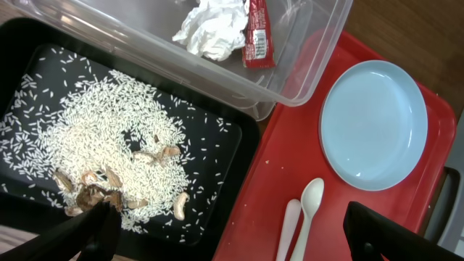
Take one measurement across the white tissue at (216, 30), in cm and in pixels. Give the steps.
True size ≈ 6.9 cm
Opposite edges: (179, 30), (242, 30)
Apparent size = 242 - 179 = 63 px
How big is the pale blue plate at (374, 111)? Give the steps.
True size ≈ 18.8 cm
Opposite edges: (374, 60), (374, 190)
Apparent size = 190 - 60 = 130 px
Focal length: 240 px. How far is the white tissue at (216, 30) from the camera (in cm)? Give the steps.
Distance from the camera = focal length × true size / apparent size = 240 × 6.9 / 63 = 26.3 cm
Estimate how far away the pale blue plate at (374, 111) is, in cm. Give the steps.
Distance from the camera = focal length × true size / apparent size = 240 × 18.8 / 130 = 34.7 cm
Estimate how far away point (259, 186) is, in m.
0.31
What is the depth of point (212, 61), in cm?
28.5
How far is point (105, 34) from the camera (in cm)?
26.0
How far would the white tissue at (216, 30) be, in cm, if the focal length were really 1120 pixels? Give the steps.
Distance from the camera = focal length × true size / apparent size = 1120 × 6.9 / 63 = 122.7 cm
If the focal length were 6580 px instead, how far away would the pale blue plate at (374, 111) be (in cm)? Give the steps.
Distance from the camera = focal length × true size / apparent size = 6580 × 18.8 / 130 = 951.6 cm
